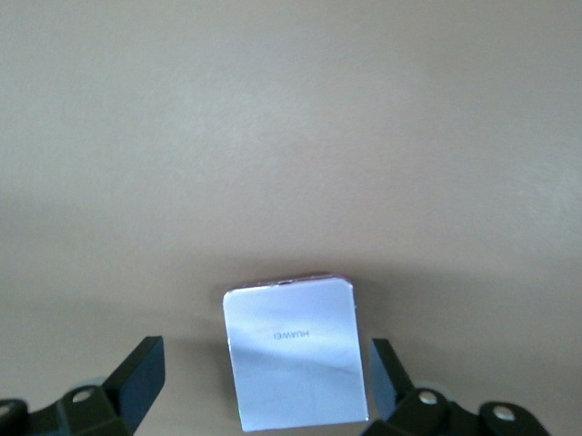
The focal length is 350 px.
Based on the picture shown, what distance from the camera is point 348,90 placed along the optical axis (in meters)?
0.207

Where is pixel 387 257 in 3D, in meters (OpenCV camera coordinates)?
(0.056, 0.023, 0.210)

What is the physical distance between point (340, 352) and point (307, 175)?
0.329ft

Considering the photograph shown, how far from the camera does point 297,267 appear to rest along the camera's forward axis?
0.211 metres

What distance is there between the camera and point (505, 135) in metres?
0.206

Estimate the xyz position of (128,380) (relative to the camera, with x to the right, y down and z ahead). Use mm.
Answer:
(-55, 54, 117)

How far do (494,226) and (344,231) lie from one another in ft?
0.294

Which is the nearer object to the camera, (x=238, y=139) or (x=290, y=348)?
(x=290, y=348)

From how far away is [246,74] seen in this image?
20.8 centimetres

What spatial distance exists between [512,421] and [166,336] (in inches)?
7.22

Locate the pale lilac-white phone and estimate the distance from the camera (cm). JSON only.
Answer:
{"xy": [296, 364], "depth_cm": 18.2}

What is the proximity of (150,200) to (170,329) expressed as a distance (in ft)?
0.261

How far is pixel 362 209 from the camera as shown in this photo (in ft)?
0.687

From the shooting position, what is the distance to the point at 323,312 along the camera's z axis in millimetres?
181

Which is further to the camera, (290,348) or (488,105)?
(488,105)

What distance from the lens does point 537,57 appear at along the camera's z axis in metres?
0.204

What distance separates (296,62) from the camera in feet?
0.678
